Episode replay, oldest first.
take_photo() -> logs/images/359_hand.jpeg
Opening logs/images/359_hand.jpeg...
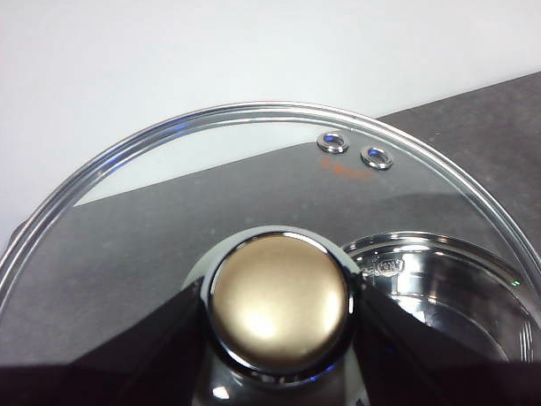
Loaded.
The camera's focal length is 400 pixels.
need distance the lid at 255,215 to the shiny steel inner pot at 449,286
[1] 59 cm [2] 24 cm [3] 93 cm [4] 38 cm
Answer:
4
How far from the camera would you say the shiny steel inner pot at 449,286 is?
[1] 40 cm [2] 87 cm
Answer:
1
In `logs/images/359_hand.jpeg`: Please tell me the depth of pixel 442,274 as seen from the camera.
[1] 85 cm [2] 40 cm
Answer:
2
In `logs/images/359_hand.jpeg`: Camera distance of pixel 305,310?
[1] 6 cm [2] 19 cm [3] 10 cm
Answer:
3
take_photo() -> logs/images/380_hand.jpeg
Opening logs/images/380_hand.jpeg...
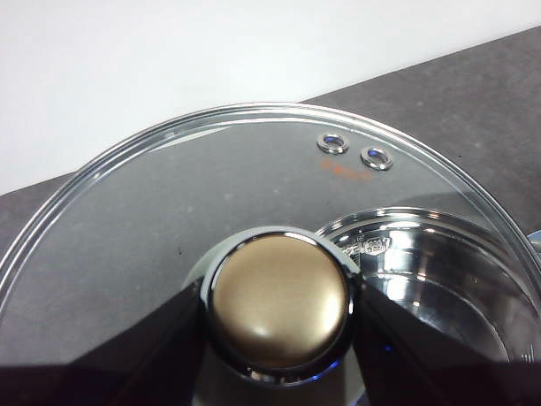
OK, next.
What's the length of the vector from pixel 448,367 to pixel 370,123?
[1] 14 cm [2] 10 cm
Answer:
1
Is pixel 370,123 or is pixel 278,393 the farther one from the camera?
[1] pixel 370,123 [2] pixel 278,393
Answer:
1
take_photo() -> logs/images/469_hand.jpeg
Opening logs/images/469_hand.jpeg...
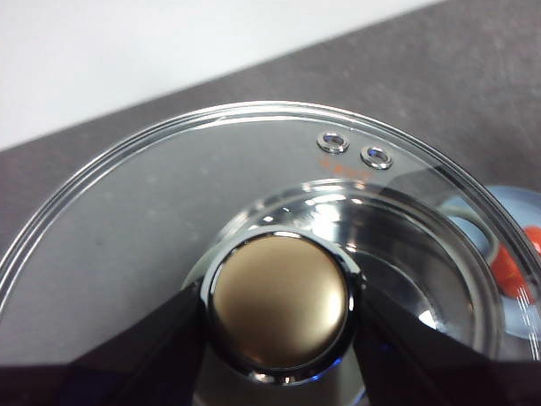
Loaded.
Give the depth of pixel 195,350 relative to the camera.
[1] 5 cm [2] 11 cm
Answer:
2
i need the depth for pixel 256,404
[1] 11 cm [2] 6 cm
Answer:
1
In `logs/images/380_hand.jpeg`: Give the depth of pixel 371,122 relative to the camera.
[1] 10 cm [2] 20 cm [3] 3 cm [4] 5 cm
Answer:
2
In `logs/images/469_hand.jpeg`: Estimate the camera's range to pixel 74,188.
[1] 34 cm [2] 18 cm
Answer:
2
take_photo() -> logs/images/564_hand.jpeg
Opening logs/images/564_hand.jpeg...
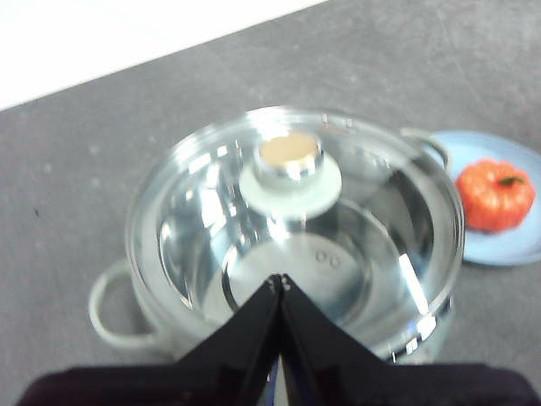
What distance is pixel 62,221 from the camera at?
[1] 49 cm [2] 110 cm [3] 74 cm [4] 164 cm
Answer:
1
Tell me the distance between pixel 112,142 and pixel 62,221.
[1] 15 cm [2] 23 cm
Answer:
1
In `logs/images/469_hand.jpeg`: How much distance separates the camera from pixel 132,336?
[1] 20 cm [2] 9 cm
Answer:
2
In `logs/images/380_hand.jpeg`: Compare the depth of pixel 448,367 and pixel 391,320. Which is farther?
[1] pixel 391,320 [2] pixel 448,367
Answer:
1
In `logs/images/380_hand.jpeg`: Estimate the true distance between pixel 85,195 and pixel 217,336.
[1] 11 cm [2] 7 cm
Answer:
1
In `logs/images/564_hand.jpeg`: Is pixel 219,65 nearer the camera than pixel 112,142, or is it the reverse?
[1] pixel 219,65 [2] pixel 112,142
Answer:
2
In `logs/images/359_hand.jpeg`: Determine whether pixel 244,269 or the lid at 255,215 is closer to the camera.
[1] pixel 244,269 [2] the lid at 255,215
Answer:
1
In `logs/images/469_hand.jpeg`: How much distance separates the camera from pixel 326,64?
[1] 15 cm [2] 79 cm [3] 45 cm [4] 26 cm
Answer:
2
